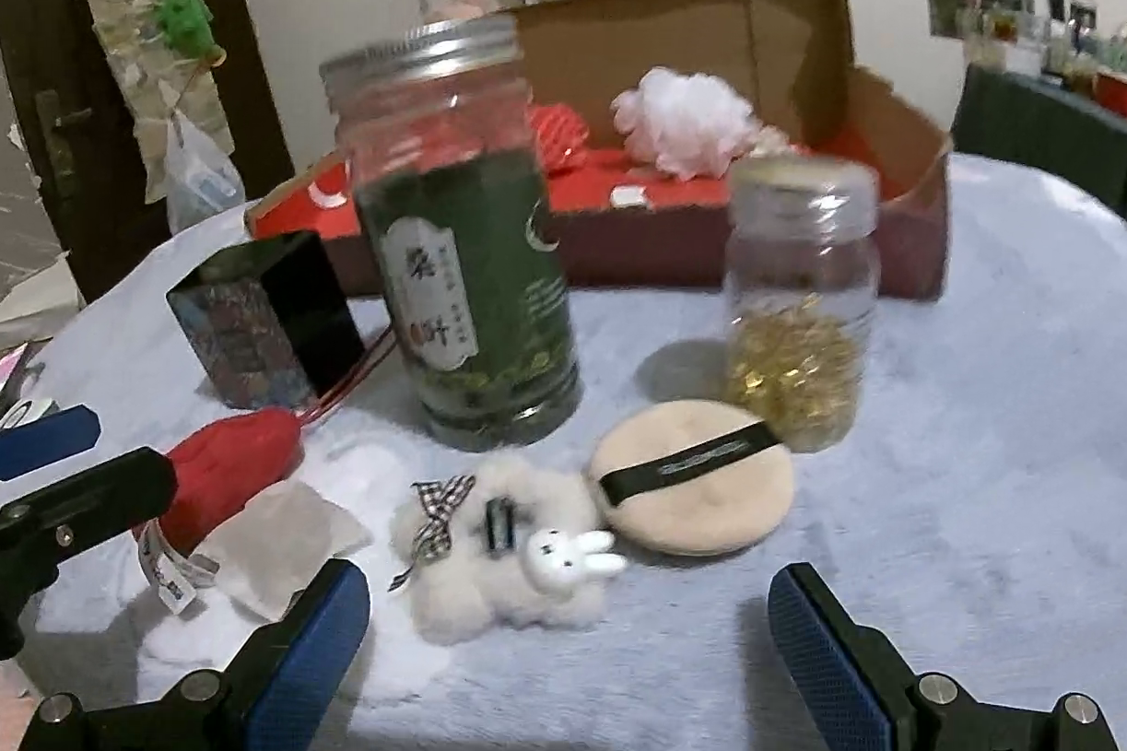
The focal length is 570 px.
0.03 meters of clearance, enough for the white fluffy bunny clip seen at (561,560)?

yes

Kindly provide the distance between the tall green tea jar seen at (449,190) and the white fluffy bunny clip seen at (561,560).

0.093 meters

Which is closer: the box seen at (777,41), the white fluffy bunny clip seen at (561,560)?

the white fluffy bunny clip

